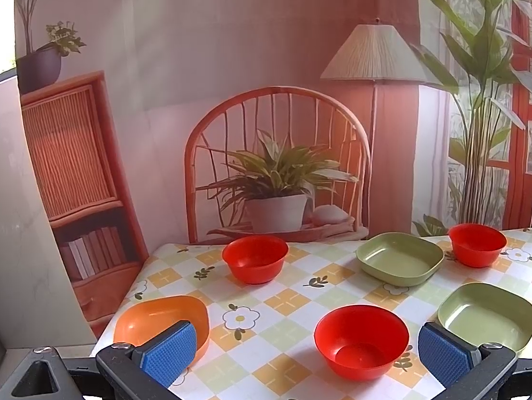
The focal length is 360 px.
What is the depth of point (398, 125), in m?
0.756
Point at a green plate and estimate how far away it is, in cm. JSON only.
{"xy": [479, 312], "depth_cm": 50.0}
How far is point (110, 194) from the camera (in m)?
0.703
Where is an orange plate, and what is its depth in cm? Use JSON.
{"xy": [143, 321], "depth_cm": 51.5}
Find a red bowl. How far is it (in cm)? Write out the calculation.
Position in the image: (361, 340)
Edge pixels: (328, 312), (391, 366)
Size in pixels = sqrt((391 - 328)^2 + (366 - 312)^2) = 83 px
True size: about 10.8 cm
Distance from the camera = focal length * true size / size in pixels = 360 * 10.8 / 83 = 46.8 cm
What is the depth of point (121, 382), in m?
0.074
